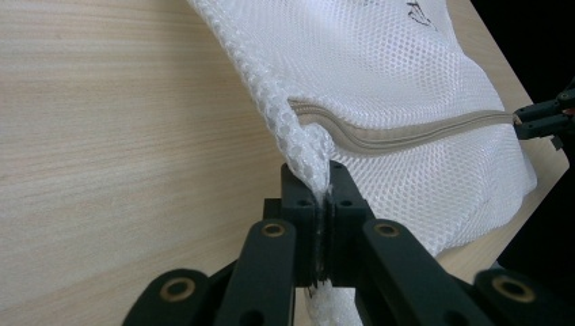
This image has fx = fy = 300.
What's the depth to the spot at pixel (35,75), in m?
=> 0.115 meters
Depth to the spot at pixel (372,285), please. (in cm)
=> 6.7 centimeters
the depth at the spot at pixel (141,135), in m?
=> 0.130 meters
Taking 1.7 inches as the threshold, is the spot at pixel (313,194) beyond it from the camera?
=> Yes
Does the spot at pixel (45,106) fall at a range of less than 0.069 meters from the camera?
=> No
